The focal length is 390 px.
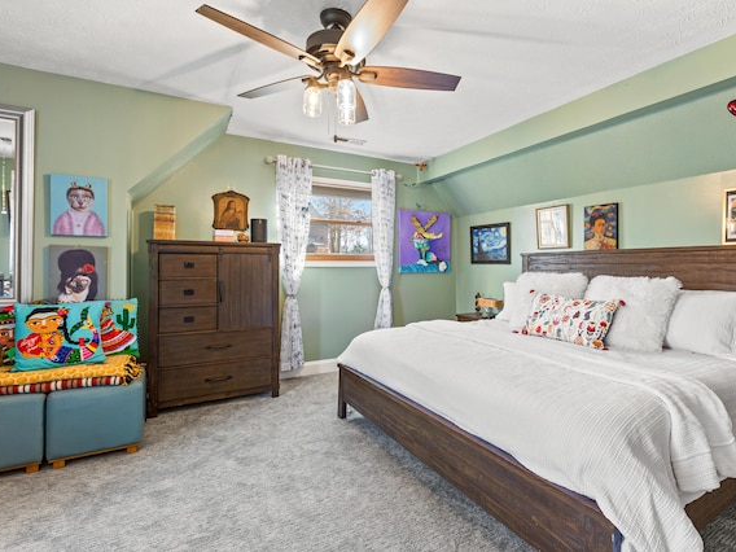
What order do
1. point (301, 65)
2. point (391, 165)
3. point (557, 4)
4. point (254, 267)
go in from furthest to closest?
point (391, 165)
point (254, 267)
point (301, 65)
point (557, 4)

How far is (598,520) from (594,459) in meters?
0.20

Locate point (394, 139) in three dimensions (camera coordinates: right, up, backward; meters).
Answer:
(0.28, 1.41, -4.04)

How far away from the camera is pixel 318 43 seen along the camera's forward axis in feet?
6.32

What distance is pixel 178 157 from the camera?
3.36m

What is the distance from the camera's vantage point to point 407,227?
4947 mm

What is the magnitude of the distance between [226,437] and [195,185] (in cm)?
236

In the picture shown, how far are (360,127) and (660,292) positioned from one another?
2.77 meters

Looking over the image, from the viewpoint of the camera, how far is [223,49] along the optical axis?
2.46 m

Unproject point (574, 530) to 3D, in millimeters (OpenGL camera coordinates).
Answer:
(728, -894, -1350)

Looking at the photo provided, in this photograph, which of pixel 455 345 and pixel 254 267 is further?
pixel 254 267

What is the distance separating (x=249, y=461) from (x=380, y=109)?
2794 millimetres

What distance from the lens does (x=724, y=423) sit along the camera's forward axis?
59.5 inches

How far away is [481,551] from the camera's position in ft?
5.41

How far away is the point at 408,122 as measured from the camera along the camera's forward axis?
356 centimetres

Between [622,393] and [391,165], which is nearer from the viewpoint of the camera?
[622,393]

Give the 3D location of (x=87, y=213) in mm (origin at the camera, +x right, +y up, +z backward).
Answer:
(-2035, 458, -2960)

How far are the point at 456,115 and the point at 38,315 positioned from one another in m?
3.44

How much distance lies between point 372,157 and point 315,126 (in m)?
1.13

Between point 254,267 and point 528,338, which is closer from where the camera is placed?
point 528,338

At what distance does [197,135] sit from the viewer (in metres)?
3.28

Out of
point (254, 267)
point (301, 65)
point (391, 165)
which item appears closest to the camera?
point (301, 65)

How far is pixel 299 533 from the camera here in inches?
71.0
